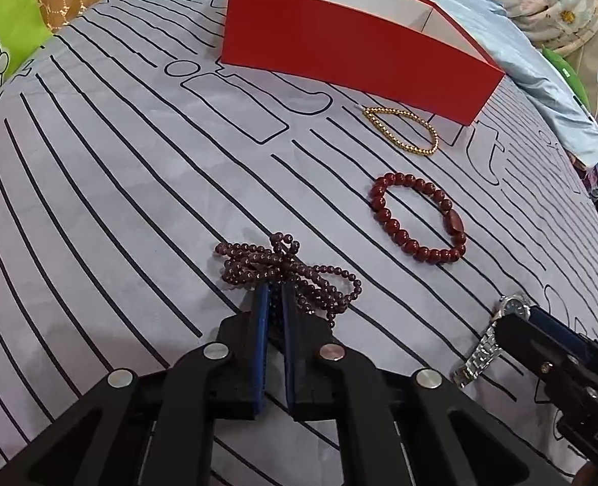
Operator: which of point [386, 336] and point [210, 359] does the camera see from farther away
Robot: Point [386, 336].
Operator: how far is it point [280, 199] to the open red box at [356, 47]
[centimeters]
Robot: 12.9 cm.
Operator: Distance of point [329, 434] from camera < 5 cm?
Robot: No.
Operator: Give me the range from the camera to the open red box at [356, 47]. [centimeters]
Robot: 18.7 cm.
